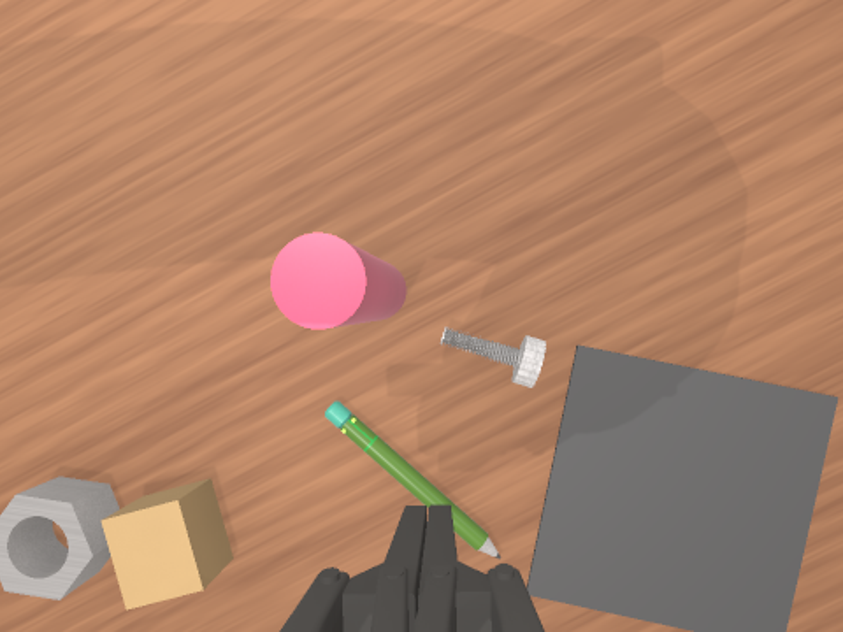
Seen from the hand camera, aiming at the block @ (167,543) calls for a shift down.
The sideways correction needed to align the end effector with the block @ (167,543) is 10 cm left.
Projected onto the approach axis, the distance from the fingertips to the nut comes to 4 cm.
The gripper is lined up with the pen once it moves 1 cm left and 0 cm up.
Distance from the fingertips to the point at (569,617): 9 cm.
The planar move that aligns the end effector with the cylinder is 2 cm left and 8 cm up.
To line the gripper up with the nut, it should move 16 cm left and 3 cm down.
